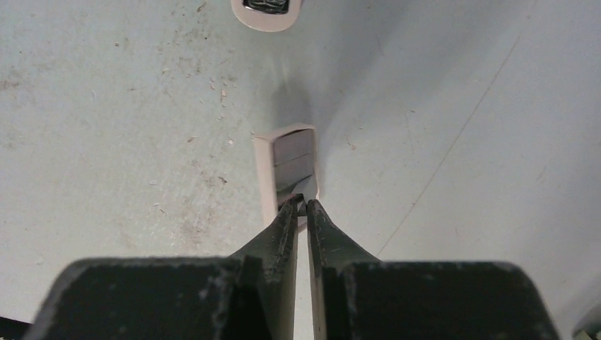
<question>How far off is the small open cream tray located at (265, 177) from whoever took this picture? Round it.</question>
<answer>Somewhere near 0.16 meters.</answer>
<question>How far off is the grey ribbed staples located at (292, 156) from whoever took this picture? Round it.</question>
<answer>Somewhere near 0.15 meters.</answer>
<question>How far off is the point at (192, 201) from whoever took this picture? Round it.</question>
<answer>Somewhere near 0.17 meters.</answer>
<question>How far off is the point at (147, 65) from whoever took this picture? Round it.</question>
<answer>Somewhere near 0.14 meters.</answer>
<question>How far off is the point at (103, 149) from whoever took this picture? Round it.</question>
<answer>Somewhere near 0.16 meters.</answer>
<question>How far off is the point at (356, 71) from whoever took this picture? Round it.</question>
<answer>Somewhere near 0.15 meters.</answer>
